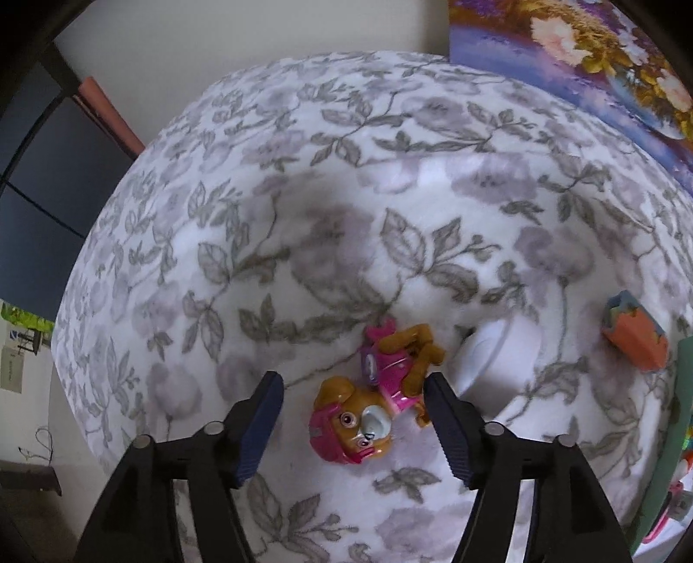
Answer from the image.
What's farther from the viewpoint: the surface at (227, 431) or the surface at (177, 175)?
The surface at (177, 175).
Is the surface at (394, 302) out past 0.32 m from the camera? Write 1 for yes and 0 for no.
0
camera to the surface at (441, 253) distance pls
0.155 m.
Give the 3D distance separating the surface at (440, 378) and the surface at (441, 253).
0.084 m.
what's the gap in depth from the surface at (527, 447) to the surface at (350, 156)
0.132 m.
